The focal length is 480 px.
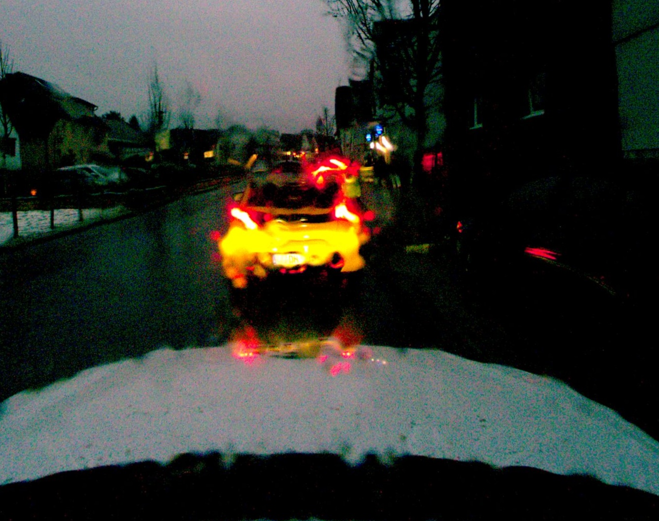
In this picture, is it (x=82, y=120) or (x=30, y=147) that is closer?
(x=30, y=147)

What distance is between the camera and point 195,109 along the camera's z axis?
28.4m

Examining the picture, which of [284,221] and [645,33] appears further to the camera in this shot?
[645,33]

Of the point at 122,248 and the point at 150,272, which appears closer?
the point at 150,272

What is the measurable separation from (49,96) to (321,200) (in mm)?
51274

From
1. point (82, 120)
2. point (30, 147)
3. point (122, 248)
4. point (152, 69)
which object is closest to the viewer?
point (122, 248)

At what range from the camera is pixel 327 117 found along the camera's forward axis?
115 ft

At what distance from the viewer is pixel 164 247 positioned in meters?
8.94

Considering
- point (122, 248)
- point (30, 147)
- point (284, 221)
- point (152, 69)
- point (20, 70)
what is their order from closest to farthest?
1. point (284, 221)
2. point (122, 248)
3. point (20, 70)
4. point (152, 69)
5. point (30, 147)

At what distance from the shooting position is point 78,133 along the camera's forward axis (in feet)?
150

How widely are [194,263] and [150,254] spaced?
1.22 m

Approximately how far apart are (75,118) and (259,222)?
48139 millimetres

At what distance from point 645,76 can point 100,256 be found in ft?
31.5

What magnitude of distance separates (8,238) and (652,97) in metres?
12.5

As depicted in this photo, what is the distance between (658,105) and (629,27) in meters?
1.47

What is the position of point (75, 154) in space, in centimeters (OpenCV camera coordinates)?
(-2586, -1020, 4532)

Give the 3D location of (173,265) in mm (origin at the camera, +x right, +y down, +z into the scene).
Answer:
(-2500, 83, 7552)

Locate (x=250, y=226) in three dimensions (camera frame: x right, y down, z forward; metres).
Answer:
(-0.99, -0.41, 5.79)

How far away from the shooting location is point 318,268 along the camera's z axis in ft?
19.2

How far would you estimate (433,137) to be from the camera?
2309cm

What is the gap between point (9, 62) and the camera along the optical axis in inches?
649

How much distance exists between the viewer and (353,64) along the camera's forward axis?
9.15m

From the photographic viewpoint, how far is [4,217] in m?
14.3
